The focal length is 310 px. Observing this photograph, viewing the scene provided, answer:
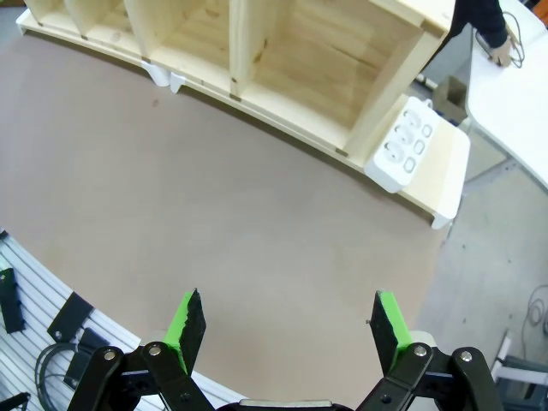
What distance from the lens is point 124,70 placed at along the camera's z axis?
1.758 feet

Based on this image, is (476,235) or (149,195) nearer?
(149,195)

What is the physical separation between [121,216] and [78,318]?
27.8 centimetres

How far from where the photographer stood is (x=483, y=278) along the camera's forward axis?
1.468 m

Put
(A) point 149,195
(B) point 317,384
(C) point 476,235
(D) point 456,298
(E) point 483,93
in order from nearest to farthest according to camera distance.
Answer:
(B) point 317,384 < (A) point 149,195 < (E) point 483,93 < (D) point 456,298 < (C) point 476,235

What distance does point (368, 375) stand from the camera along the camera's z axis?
1.468 feet

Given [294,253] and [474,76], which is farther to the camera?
[474,76]

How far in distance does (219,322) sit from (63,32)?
0.680 m

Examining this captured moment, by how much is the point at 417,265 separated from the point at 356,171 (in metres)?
0.199

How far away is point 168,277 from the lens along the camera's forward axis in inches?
17.83

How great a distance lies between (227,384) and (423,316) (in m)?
1.282

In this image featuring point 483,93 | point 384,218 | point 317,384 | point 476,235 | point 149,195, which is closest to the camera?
point 317,384

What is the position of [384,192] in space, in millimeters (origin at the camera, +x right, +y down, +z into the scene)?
(196, -38, 531)

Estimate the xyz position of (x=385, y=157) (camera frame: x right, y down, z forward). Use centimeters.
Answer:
(16.7, -8.3, 44.3)

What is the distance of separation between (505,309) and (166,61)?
204.0 cm

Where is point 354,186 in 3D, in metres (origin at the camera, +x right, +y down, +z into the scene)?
(0.140, -0.047, 0.527)

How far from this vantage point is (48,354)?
0.489 metres

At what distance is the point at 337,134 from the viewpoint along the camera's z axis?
46.8 centimetres

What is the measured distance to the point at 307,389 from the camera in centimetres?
43.3

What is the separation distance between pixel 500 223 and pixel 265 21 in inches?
74.35

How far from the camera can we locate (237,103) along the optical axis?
483mm

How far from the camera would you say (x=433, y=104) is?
5.375ft

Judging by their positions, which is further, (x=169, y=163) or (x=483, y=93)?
(x=483, y=93)
